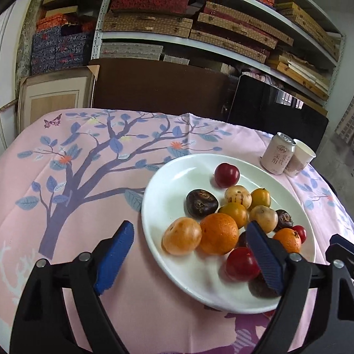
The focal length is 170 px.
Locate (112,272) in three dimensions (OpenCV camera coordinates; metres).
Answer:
(-0.037, 0.053, 0.078)

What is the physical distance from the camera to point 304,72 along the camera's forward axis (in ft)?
2.630

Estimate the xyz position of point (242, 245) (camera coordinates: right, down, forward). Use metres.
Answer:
(0.075, 0.079, 0.172)

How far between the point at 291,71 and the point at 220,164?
1.169 meters

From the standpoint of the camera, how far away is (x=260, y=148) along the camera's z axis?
44.5 centimetres

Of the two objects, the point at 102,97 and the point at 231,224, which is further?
the point at 102,97

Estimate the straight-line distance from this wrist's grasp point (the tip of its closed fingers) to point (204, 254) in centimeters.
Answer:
7.1

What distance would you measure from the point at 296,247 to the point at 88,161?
0.340 meters

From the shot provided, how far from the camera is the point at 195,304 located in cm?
13.3

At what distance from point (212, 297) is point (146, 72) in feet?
3.464

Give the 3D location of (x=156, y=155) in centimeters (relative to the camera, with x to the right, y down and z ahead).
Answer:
(-3.9, -4.1, 31.0)

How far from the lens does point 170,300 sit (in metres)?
0.134

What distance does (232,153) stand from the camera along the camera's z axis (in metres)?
0.377

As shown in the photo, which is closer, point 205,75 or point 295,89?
point 205,75

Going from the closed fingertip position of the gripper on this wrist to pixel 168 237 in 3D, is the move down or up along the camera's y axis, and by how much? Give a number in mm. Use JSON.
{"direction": "down", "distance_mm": 21}

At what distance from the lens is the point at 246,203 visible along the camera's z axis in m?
0.211

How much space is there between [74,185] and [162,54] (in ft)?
3.345

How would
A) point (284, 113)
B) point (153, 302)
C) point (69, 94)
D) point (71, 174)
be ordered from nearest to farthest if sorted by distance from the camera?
point (153, 302)
point (71, 174)
point (69, 94)
point (284, 113)

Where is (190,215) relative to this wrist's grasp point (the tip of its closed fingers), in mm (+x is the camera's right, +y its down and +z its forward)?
(9, 14, 84)

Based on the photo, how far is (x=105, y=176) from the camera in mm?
242

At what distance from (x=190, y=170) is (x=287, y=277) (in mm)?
220

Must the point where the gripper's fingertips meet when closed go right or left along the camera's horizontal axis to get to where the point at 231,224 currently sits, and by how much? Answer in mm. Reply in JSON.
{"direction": "right", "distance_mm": 46}

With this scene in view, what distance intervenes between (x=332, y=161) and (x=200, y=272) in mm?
1633

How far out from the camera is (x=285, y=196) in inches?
9.97

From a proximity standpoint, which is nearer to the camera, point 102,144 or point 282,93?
point 102,144

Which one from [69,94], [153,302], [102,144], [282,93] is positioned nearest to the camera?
[153,302]

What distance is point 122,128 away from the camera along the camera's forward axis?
36.4 centimetres
